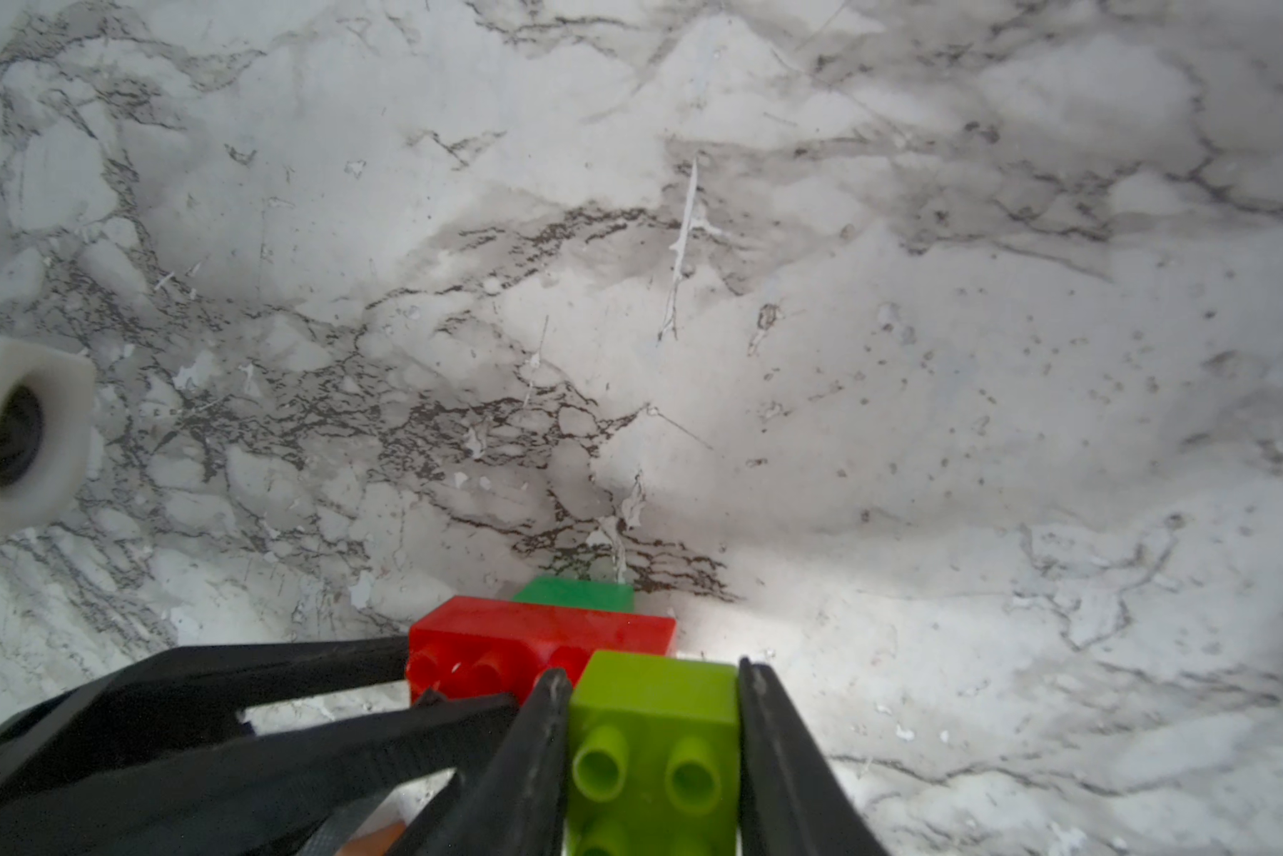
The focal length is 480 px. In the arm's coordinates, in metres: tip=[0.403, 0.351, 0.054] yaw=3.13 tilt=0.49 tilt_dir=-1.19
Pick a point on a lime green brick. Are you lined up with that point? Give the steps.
Lime green brick: at (651, 708)
Going straight down, the gripper lands at: (646, 698)
Offset right in the image ≈ 0.004 m
Offset up in the image ≈ 0.009 m, after correcting for the viewing angle (in raw pixels, the point is below the landing spot)
Image right, in the arm's axes = (cos(yaw), sin(yaw)) = (cos(3.13), sin(3.13)) = (-1.000, 0.012)
Image up, in the arm's axes = (-sin(yaw), cos(yaw)) = (-0.012, -1.000)
Move = offset right × image right + offset up × image up = 0.004 × (-1.000, 0.012) + 0.009 × (-0.012, -1.000) = (-0.004, -0.009) m
Target = tip + move = (0.403, 0.351) + (-0.004, -0.009) = (0.399, 0.342) m
Distance to move = √((-0.004)² + (-0.009)²) = 0.010 m
Lined up (within 0.02 m)? 0.010 < 0.02, so yes
